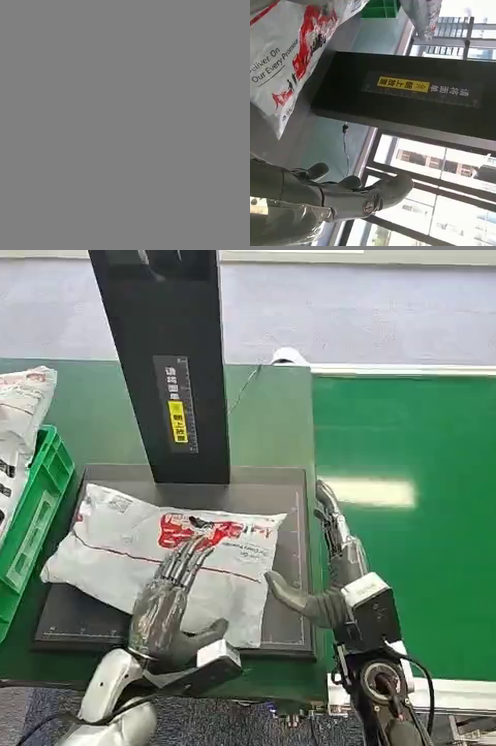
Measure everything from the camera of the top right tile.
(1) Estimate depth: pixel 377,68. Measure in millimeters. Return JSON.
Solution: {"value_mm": 415}
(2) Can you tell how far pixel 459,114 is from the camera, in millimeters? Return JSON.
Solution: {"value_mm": 344}
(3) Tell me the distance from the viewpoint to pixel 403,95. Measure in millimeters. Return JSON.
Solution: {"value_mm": 378}
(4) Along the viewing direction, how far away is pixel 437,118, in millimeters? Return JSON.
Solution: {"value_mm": 351}
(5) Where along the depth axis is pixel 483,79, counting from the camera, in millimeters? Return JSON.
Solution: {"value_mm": 358}
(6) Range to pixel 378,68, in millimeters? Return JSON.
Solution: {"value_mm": 415}
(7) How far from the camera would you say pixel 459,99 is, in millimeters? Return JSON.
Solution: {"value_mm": 353}
